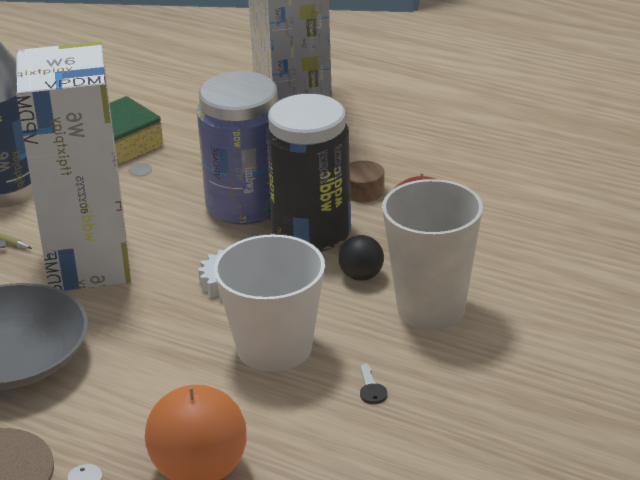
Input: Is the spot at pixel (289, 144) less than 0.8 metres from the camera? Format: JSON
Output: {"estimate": false}
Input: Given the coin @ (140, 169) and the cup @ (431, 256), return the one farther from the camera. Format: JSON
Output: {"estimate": "coin"}
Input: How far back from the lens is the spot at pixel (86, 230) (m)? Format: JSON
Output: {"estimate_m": 1.27}
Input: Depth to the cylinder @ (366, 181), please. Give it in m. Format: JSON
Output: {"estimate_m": 1.39}
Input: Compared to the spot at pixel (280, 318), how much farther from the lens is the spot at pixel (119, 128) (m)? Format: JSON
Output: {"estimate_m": 0.30}
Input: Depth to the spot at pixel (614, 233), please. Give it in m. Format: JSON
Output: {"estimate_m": 1.35}
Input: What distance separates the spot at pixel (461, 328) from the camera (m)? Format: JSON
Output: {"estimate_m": 1.24}
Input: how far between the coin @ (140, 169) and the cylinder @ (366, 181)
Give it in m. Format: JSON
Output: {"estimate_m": 0.23}
